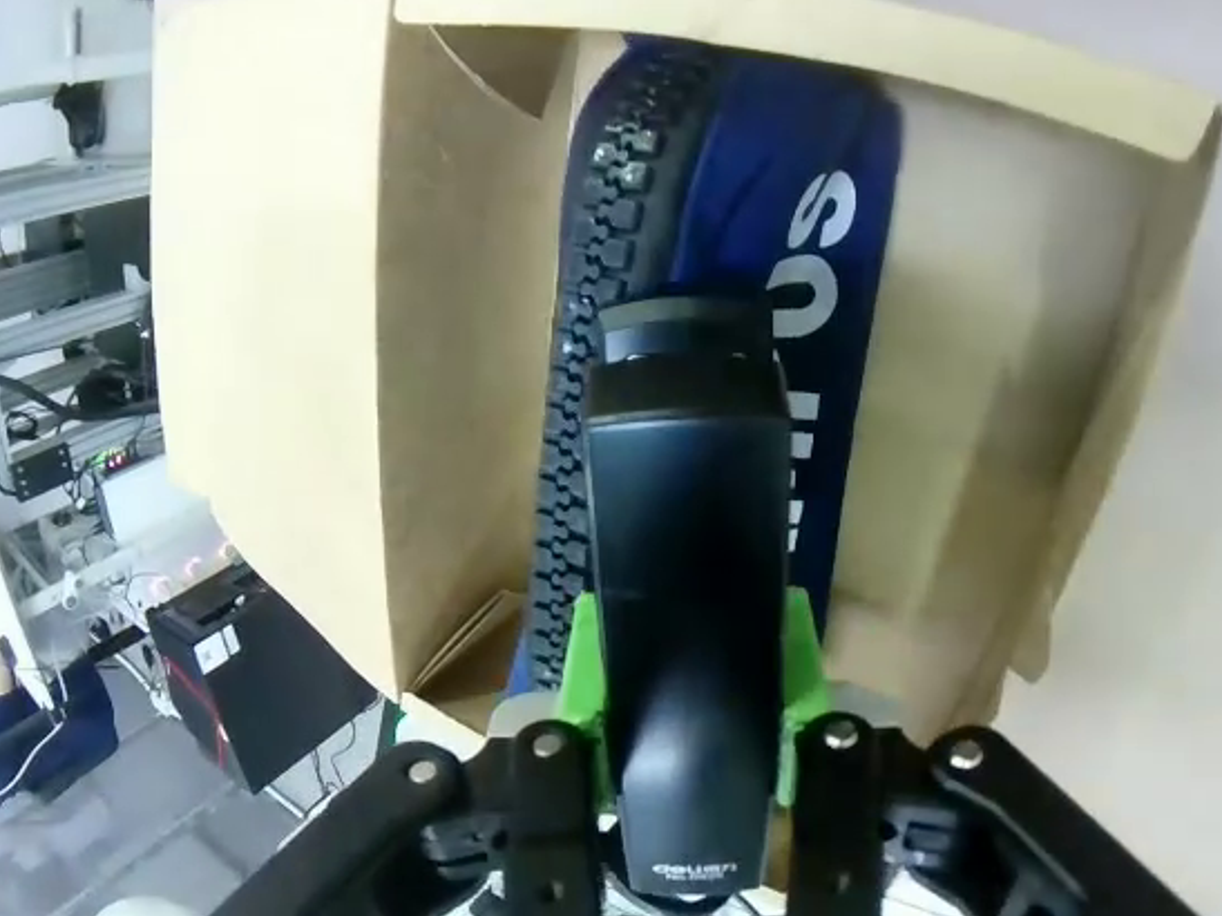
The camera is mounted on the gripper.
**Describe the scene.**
A gripper is above an open cardboard box that contains a dark blue item with pale lettering and a black, knobbly strip. To the left are metal racks, cables and a black box-shaped case on a grey floor.

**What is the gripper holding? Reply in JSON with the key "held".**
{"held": "black stapler"}

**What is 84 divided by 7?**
84 divided by 7 is 12.

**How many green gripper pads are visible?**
Two green pads

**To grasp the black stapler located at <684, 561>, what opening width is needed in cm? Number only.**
2.6

